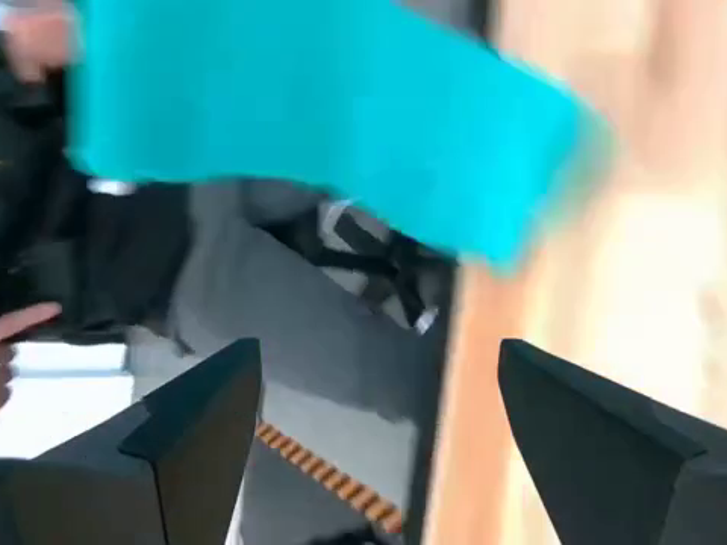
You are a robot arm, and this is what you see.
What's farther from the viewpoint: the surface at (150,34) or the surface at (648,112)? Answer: The surface at (648,112)
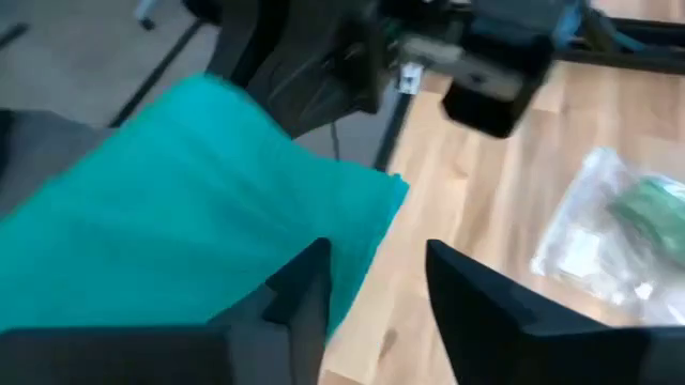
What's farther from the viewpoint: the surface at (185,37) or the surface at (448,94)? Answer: The surface at (185,37)
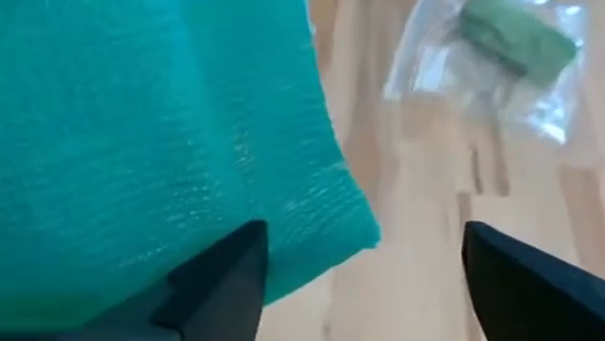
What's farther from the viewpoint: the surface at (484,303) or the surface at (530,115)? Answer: The surface at (530,115)
